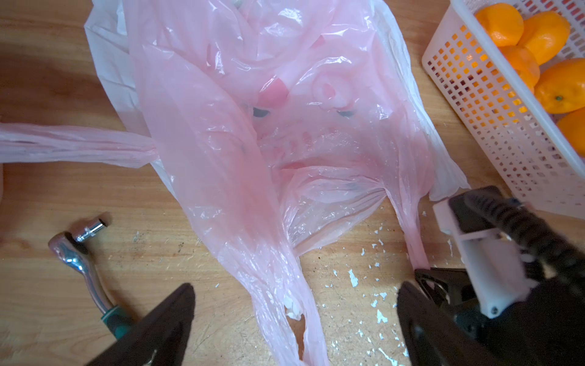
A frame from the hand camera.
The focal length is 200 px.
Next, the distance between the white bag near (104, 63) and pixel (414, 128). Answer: ~36.0 cm
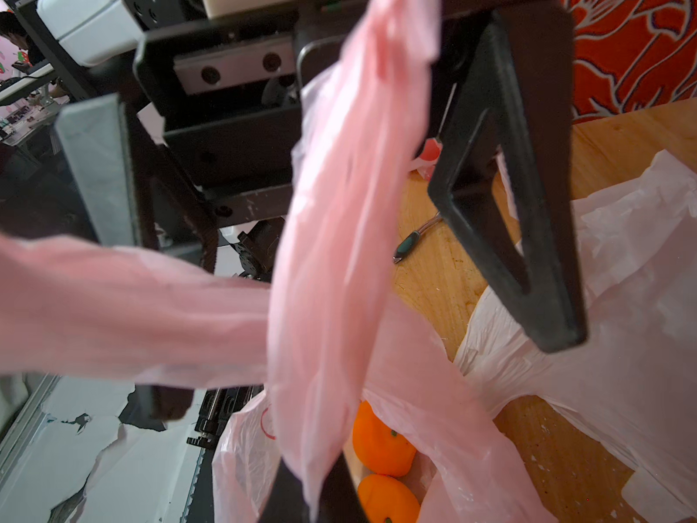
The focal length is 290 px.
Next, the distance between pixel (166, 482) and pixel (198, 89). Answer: ~49.3 cm
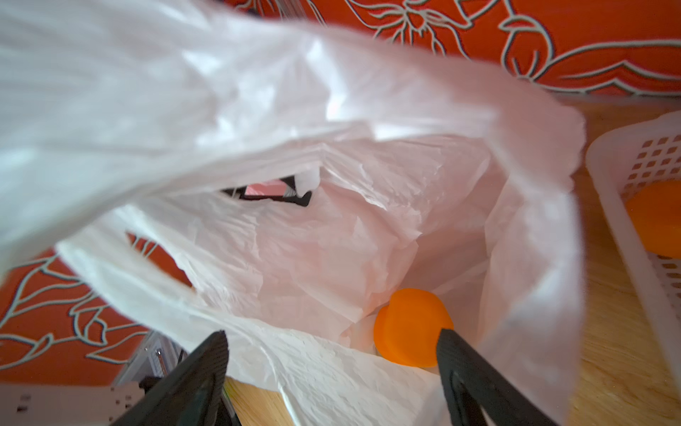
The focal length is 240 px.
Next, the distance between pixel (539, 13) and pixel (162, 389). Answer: ~55.2 cm
